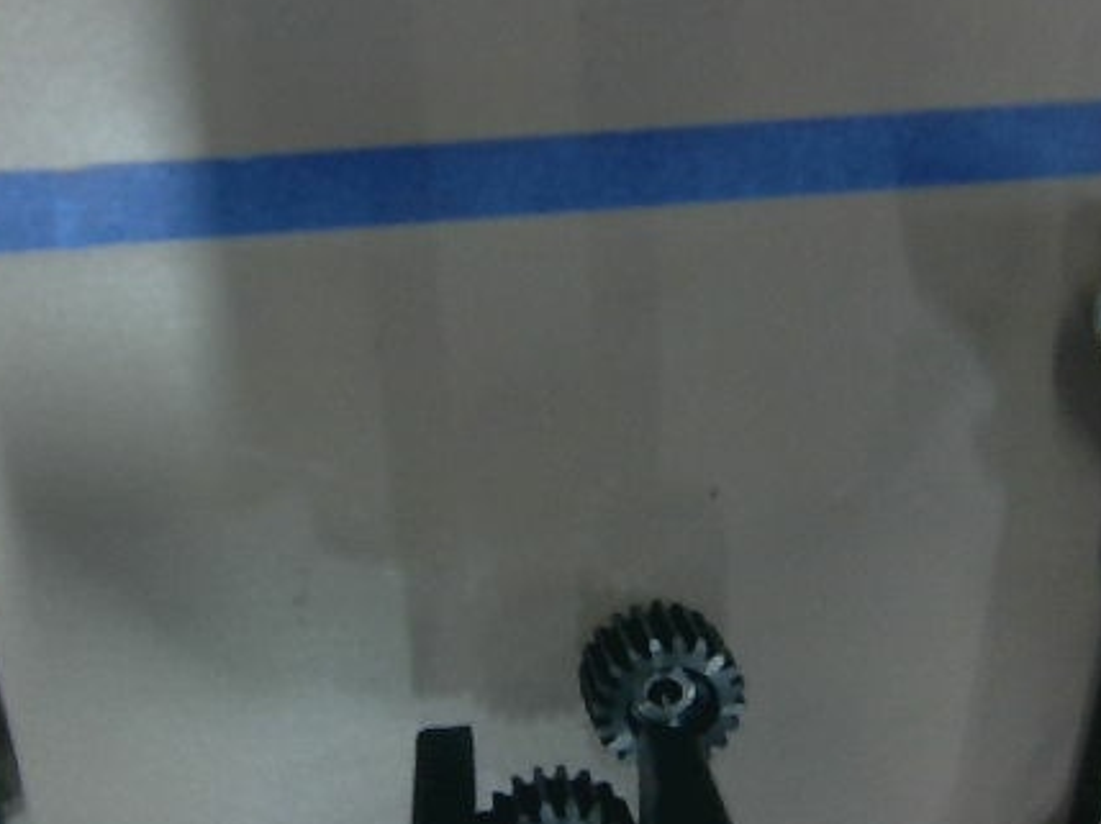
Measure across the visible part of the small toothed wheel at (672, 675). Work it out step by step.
True size ≈ 2.1 cm
Endpoints: (584, 685), (737, 668)
Apparent size = √((737 − 584)² + (685 − 668)²) = 154 px
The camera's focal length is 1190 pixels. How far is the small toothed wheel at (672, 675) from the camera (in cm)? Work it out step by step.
Distance from the camera = focal length × true size / apparent size = 1190 × 2.1 / 154 = 16.2 cm
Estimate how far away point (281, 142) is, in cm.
14.6
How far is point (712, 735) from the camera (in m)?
0.163
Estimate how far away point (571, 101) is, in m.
0.149
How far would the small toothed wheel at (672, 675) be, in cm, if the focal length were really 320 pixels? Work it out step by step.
Distance from the camera = focal length × true size / apparent size = 320 × 2.1 / 154 = 4.4 cm
